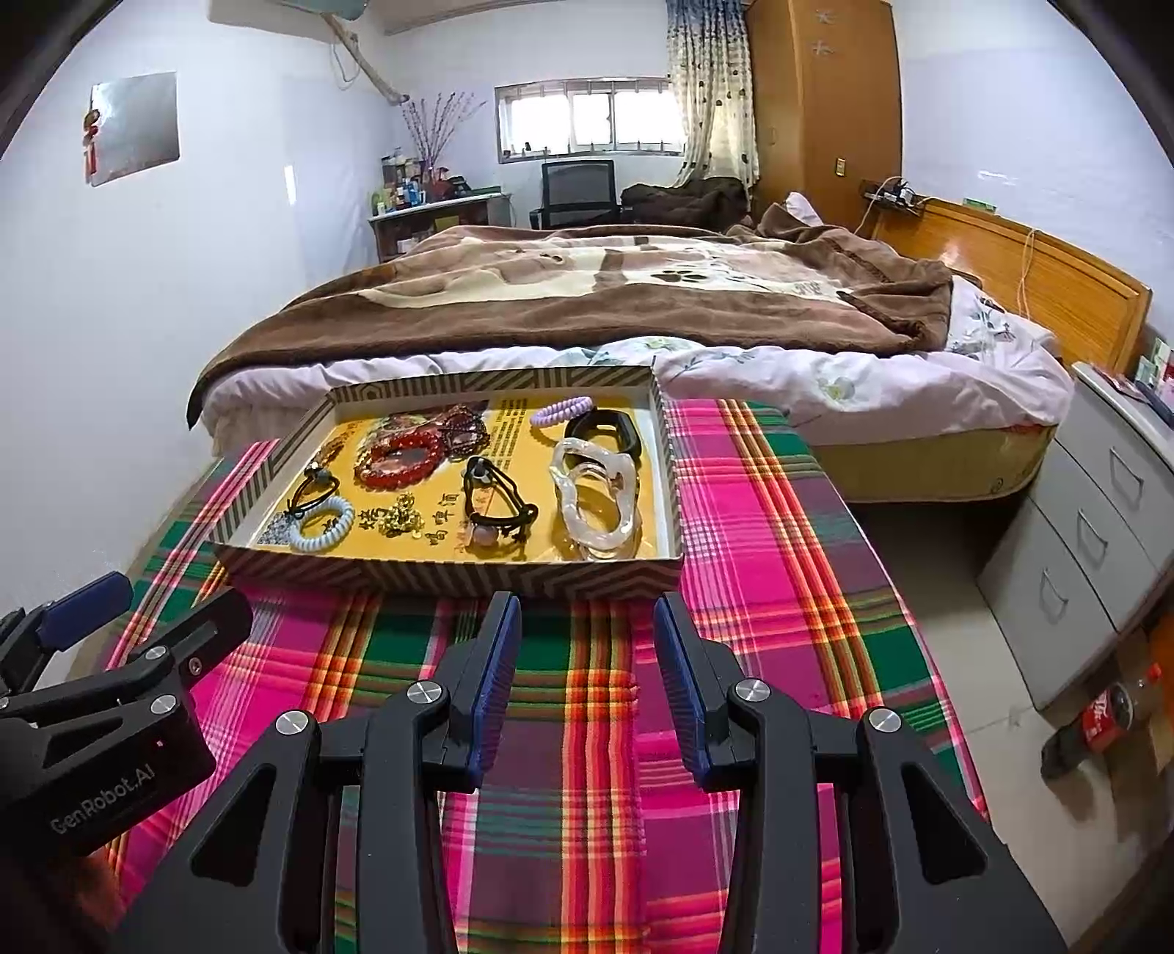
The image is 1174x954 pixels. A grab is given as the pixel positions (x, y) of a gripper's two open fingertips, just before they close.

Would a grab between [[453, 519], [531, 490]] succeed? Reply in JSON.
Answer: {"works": true}

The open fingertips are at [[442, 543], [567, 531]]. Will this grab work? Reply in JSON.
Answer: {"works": false, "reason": "blocked"}

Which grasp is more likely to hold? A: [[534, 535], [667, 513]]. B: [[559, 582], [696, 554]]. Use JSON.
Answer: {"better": "A", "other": "blocked"}

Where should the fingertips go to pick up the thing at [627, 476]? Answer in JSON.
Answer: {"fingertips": [[542, 520], [649, 499]]}

